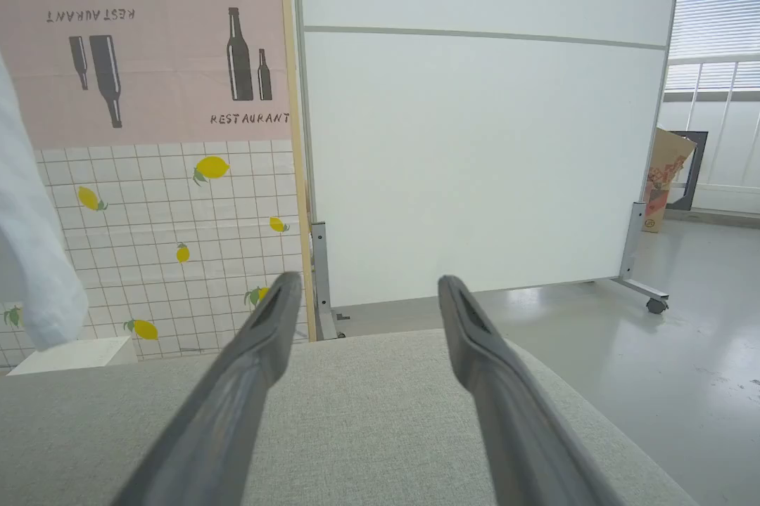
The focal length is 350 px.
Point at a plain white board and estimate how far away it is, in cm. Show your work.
Location: (480, 134)
Endpoints: (479, 289), (485, 38)
Size in pixels = sqrt((485 - 479)**2 + (289 - 38)**2) = 251 px
True size ~ 76.5 cm
Depth = focal length * true size / size in pixels = 350 * 76.5 / 251 = 106.7 cm
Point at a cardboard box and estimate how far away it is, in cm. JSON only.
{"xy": [671, 148], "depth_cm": 177.1}
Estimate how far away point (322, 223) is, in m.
1.026
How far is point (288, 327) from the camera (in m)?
0.093
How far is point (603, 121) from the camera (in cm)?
108.0
